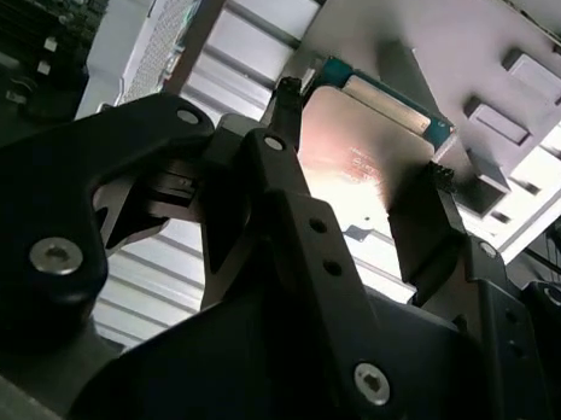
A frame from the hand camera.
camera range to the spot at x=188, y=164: 10 cm
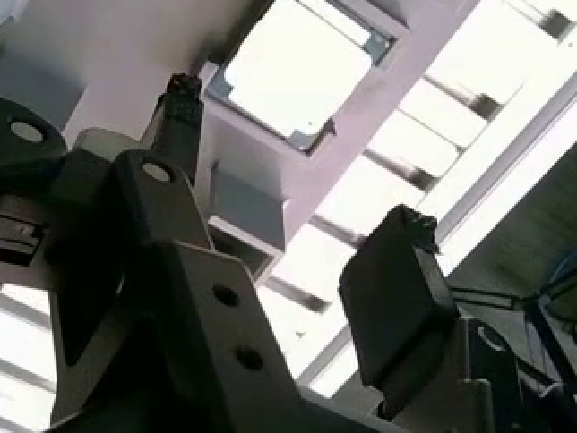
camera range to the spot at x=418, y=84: 29 cm
